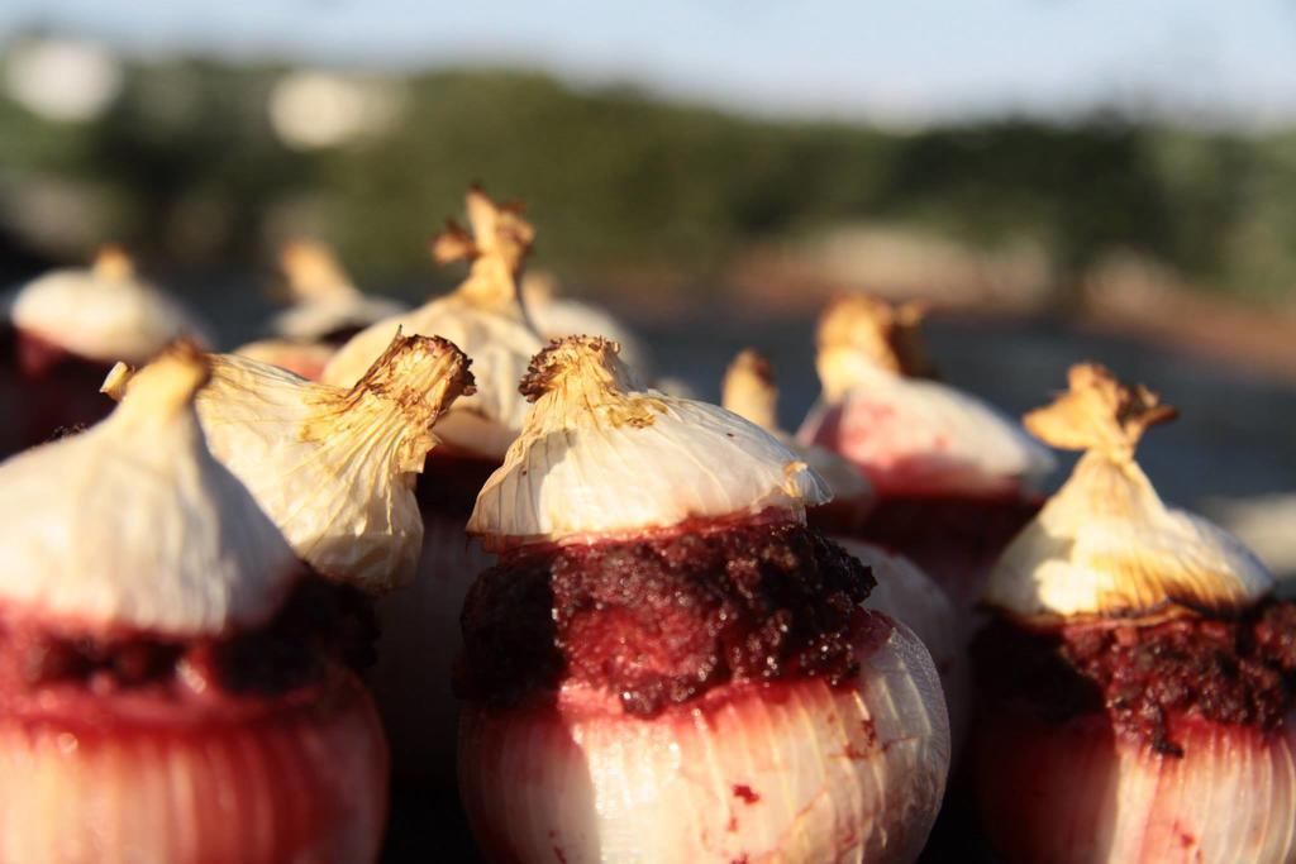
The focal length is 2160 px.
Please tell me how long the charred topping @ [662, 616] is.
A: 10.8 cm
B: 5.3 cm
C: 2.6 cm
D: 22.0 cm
B
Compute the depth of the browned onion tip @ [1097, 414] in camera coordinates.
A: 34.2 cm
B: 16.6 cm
A
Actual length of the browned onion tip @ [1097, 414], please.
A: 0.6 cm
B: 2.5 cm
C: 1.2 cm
B
